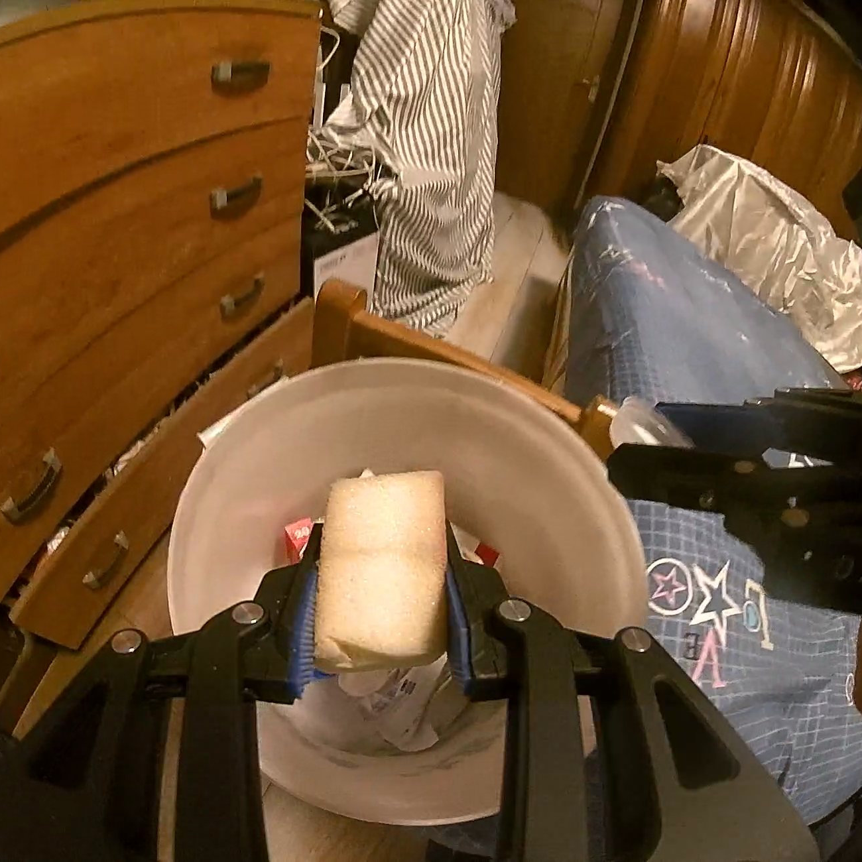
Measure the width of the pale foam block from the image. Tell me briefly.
The physical width of the pale foam block comes out to 0.030 metres.
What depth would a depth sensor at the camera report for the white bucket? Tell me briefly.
Seen from the camera, the white bucket lies at a depth of 0.252 metres.
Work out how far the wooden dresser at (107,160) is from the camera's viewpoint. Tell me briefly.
The estimated depth of the wooden dresser at (107,160) from the camera is 0.263 metres.
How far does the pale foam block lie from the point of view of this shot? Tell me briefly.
The camera sees the pale foam block at a depth of 0.090 metres.
